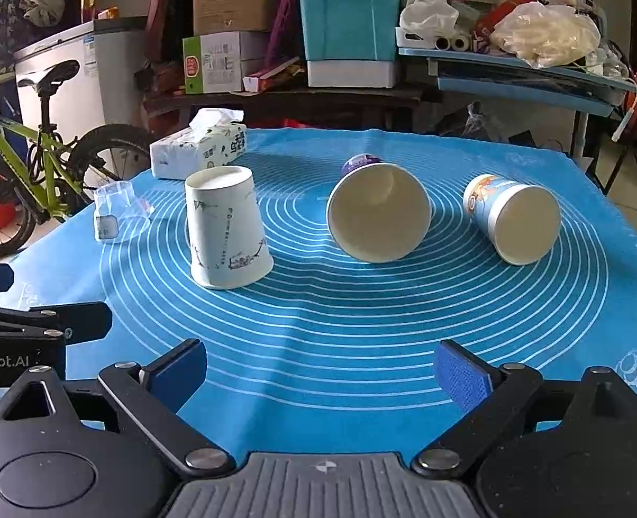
At which pixel can you see the purple cup, and how far away, in centimeters?
[376, 211], 29.5 cm
At what distance from the camera does the white printed paper cup at [225, 228] appear? Answer in a sentence.
From where the picture was taken, the white printed paper cup at [225, 228] is about 27.1 cm away.
Find a green bicycle. Give the pixel, then the depth in centimeters.
[14, 166], 92.0 cm
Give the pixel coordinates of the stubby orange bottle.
There isn't a stubby orange bottle in this view.
I want the one farther from the camera, the tissue box or the spot at pixel [80, 69]. Answer in a sentence.
Of the tissue box and the spot at pixel [80, 69], the one sitting further away is the spot at pixel [80, 69].
